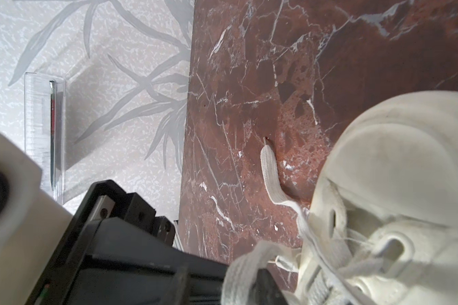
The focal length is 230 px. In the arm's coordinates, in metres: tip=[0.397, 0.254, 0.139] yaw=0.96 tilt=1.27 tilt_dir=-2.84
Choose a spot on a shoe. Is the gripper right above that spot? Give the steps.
Shoe: at (426, 228)
Going straight down, the gripper lands at: (346, 256)
Gap right in the picture ~ 0.036 m
Gap up in the picture ~ 0.019 m
Picture right, in the arm's axes = (cos(yaw), sin(yaw)) = (cos(0.96), sin(0.96)) = (0.574, 0.819)
Picture up, in the arm's axes = (-sin(yaw), cos(yaw)) = (-0.819, 0.574)
Move = gap right * picture right + gap up * picture up = 0.036 * (0.574, 0.819) + 0.019 * (-0.819, 0.574) = (0.005, 0.040) m
New position = tip + move = (0.397, 0.254) + (0.005, 0.040) = (0.402, 0.294) m
Distance to move = sqrt(0.005**2 + 0.040**2) = 0.040 m
Lined up (within 0.02 m)? 0.040 >= 0.02, so no
